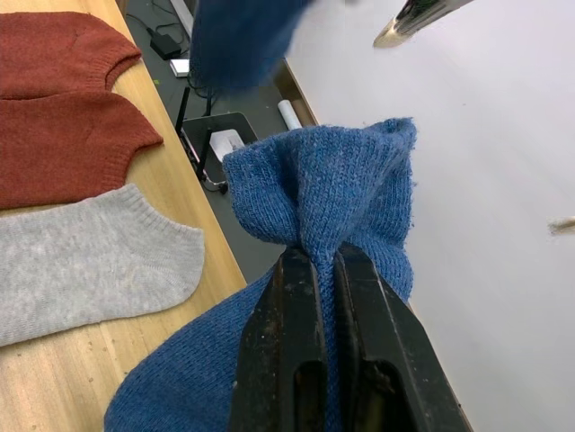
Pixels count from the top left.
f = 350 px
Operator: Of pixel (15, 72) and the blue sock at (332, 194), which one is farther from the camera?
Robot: pixel (15, 72)
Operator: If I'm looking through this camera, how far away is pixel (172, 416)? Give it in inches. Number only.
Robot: 3.9
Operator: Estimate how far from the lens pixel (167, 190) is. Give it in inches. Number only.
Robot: 11.1
